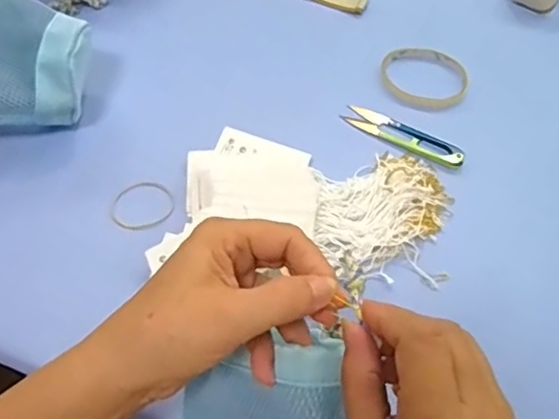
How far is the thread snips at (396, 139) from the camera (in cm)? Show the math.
Edge pixels: (344, 116), (461, 166)
Real size ≈ 11.8 cm
Apparent size = √((461 − 344)² + (166 − 116)²) = 127 px
Focal length ≈ 580 px
Distance from the camera = focal length × real size / apparent size = 580 × 11.8 / 127 = 53.9 cm
